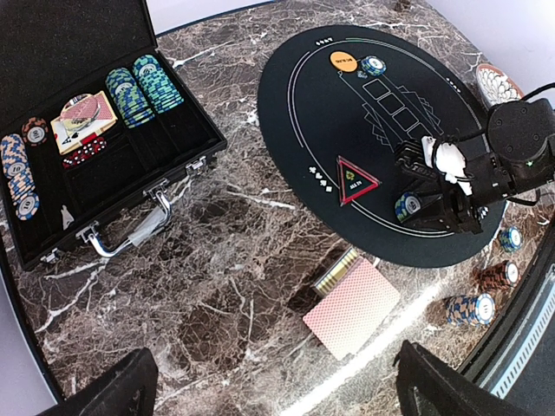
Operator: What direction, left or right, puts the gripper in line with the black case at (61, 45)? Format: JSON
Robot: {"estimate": "left"}
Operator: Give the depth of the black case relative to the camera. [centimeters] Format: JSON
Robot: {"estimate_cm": 29.1}
